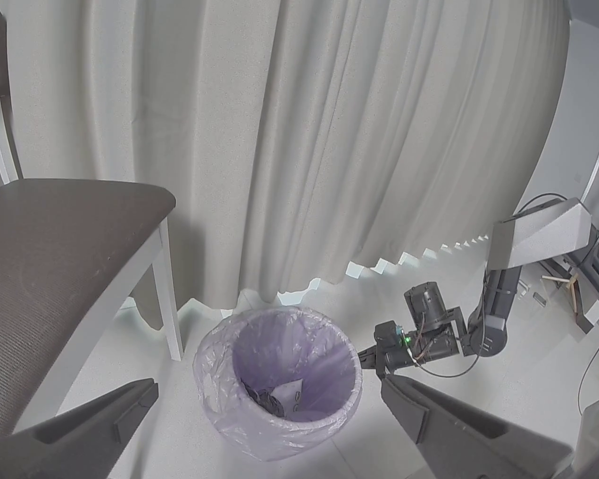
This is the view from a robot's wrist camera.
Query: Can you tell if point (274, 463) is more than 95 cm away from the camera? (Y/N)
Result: N
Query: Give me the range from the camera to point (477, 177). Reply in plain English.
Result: Seen from the camera, point (477, 177) lies at a depth of 111.0 cm.
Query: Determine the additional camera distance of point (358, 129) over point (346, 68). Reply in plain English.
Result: The depth of point (358, 129) minus the depth of point (346, 68) comes out to 13.8 cm.
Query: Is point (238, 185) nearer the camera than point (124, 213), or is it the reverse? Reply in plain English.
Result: Of the two, point (238, 185) and point (124, 213), the one nearest the camera is point (124, 213).
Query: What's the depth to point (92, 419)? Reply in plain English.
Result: Measured from the camera, point (92, 419) is 4.3 cm away.
